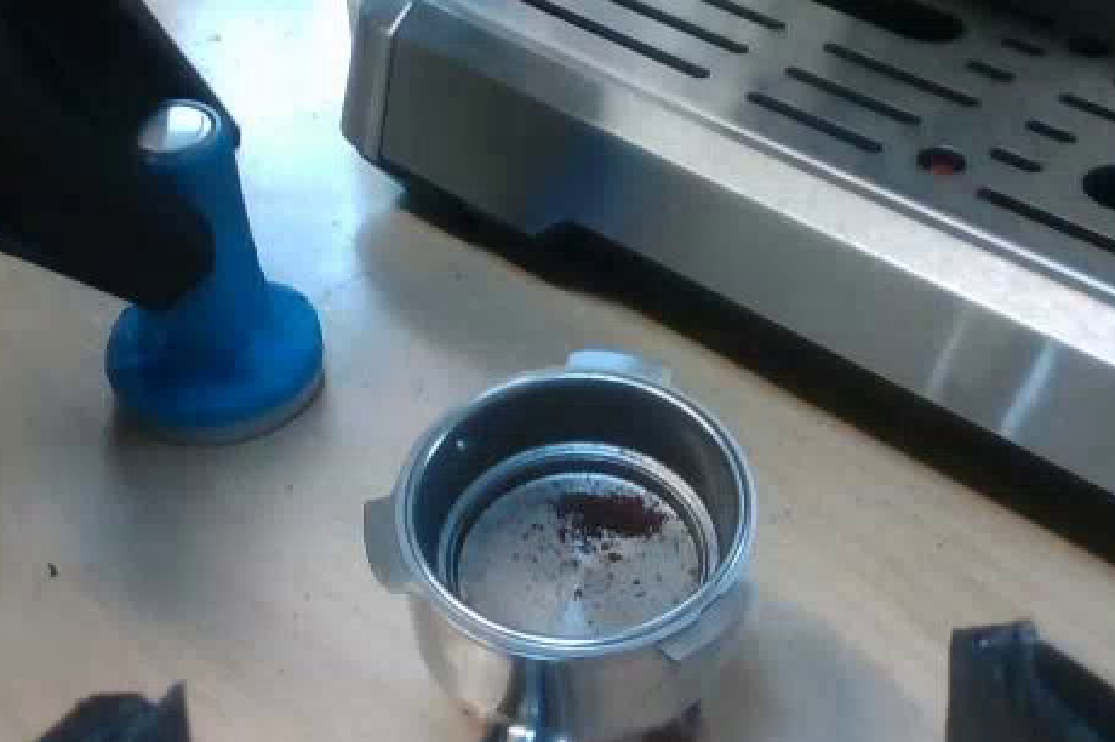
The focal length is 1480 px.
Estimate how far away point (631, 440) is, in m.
0.265
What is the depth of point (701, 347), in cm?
37.3
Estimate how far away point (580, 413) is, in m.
0.266
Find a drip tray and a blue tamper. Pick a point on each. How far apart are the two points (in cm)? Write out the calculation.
Drip tray: at (1019, 195), depth ≈ 32.2 cm
Blue tamper: at (216, 369), depth ≈ 34.5 cm
Offset across the image ≈ 18.2 cm
Depth offset = 34.5 - 32.2 = 2.3 cm
Distance = √(offset across the image² + depth offset²) = √(18.2² + 2.3²) = 18.3 cm
